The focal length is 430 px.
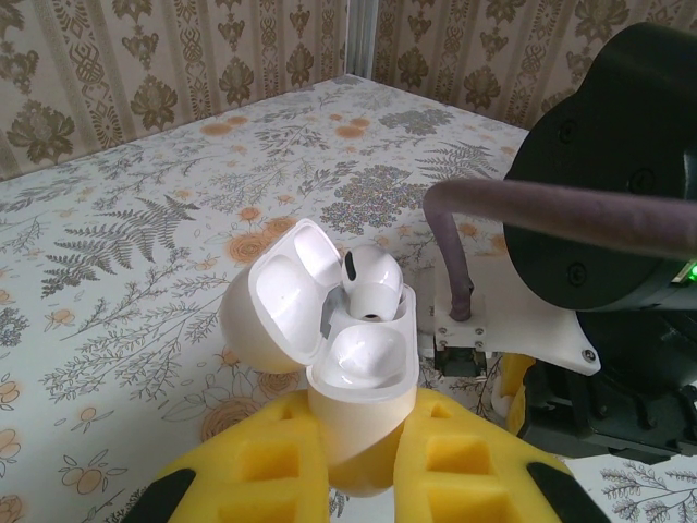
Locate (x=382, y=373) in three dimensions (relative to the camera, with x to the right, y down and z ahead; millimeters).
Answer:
(6, 21, 82)

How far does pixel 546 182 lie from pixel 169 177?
44.3 cm

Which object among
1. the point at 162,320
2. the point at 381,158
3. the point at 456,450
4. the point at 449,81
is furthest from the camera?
the point at 449,81

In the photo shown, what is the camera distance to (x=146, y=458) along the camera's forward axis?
9.30 inches

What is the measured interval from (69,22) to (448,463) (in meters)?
0.585

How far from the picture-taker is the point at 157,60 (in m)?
0.550

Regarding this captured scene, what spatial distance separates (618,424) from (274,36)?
70.5 centimetres

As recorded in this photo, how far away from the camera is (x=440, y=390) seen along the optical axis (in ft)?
0.930

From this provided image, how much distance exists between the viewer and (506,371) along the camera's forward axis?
0.832 feet

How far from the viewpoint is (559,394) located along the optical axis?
0.191m

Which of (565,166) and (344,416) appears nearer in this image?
(344,416)

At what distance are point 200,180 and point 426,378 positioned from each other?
0.329 metres

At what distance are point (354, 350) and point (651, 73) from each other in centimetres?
8.7

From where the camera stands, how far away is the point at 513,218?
0.079m

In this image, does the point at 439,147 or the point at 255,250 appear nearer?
the point at 255,250

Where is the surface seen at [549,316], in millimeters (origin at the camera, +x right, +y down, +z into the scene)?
(87, 24, 186)

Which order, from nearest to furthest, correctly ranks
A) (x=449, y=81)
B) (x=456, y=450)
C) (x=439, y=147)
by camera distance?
1. (x=456, y=450)
2. (x=439, y=147)
3. (x=449, y=81)

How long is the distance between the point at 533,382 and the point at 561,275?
0.355 ft

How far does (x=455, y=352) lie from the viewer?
7.39 inches

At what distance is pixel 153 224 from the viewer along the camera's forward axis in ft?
1.316

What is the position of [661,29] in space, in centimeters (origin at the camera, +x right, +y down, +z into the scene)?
(6.9, -5.2, 9.4)

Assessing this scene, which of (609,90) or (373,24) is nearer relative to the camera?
(609,90)

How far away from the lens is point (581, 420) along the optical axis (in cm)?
17.1
